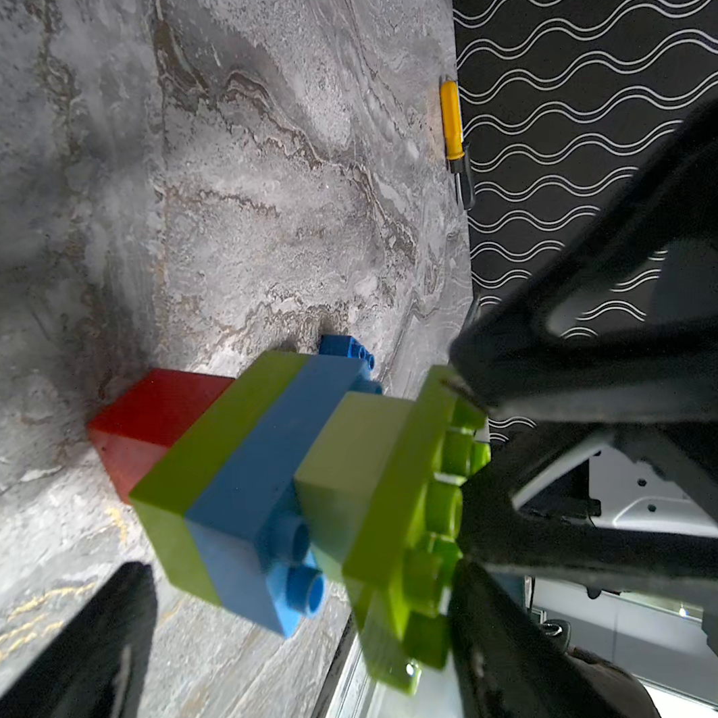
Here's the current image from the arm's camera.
Operator: Would moving the wide lime green brick at [169, 489] rightward in the camera view bring it horizontally closer to the lime green plastic brick at [340, 469]?
Robot: yes
Operator: In standard image coordinates, is the x value of the wide lime green brick at [169, 489] greater than half the image width?
Robot: no
